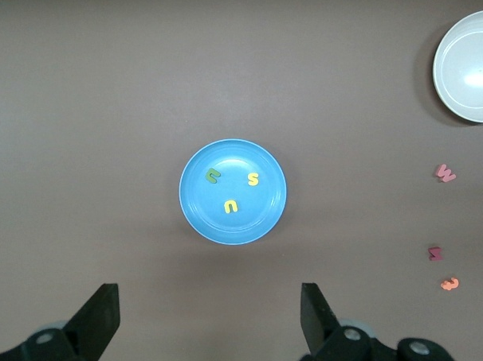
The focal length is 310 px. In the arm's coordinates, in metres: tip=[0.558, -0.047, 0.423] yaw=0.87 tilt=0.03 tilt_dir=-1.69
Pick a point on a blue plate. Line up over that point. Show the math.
Blue plate: at (232, 189)
Spot straight below the gripper: (230, 183)
Gap right in the image ≈ 0.003 m
Gap up in the image ≈ -0.012 m
Image right, in the arm's axes = (cos(yaw), sin(yaw)) = (cos(0.87), sin(0.87)) = (0.645, 0.764)
Image up, in the arm's axes = (-sin(yaw), cos(yaw)) = (-0.764, 0.645)
Move = gap right * image right + gap up * image up = 0.003 * (0.645, 0.764) + (-0.012) * (-0.764, 0.645) = (0.011, -0.005) m
Target = tip + move = (0.558, -0.047) + (0.011, -0.005) = (0.569, -0.052) m
Distance to move = sqrt(0.011^2 + (-0.005)^2) = 0.012 m
Lined up before the move (within 0.02 m)? 0.012 < 0.02, so yes
